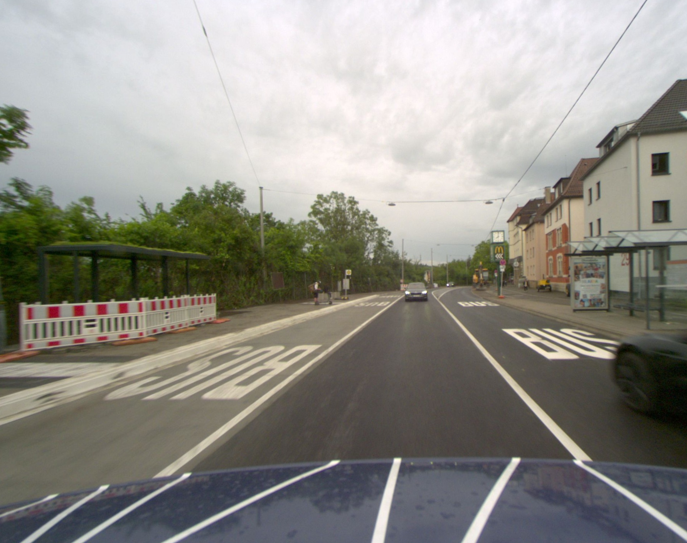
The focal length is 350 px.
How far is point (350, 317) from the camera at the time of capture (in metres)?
16.6

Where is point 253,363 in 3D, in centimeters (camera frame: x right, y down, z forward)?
(-183, 197, 780)

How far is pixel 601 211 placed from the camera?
24.0 metres

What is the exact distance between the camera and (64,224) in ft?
39.7

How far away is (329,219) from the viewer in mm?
49370

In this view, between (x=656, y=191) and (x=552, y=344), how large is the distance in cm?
1821

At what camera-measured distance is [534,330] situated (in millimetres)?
10156

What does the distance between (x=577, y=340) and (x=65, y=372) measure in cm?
1109

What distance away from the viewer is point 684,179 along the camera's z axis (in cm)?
1771

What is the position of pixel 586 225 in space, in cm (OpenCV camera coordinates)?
(2103, -402, 2748)

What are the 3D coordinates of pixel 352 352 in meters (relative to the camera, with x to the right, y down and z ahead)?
(0.27, 1.92, 8.28)

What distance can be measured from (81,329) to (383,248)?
1920 inches

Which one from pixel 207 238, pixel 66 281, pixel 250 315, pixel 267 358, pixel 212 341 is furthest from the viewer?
pixel 207 238

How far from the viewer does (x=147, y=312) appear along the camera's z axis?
32.9 feet

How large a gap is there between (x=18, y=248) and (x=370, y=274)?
42167 millimetres

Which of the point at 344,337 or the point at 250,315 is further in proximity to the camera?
the point at 250,315

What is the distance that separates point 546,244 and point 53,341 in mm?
53230

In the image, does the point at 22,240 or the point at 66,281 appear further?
the point at 66,281

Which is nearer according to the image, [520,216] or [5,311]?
[5,311]

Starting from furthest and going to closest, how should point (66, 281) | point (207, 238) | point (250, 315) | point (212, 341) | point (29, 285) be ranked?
point (207, 238) > point (250, 315) > point (66, 281) > point (29, 285) > point (212, 341)

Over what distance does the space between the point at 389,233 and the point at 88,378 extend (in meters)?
58.9

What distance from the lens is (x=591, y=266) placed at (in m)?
12.0

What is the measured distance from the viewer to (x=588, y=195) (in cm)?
2677
